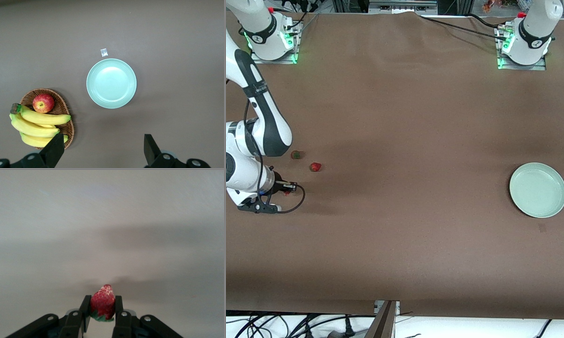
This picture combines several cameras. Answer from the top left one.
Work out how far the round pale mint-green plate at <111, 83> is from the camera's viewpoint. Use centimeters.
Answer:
55
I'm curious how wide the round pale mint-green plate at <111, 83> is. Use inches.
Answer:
8
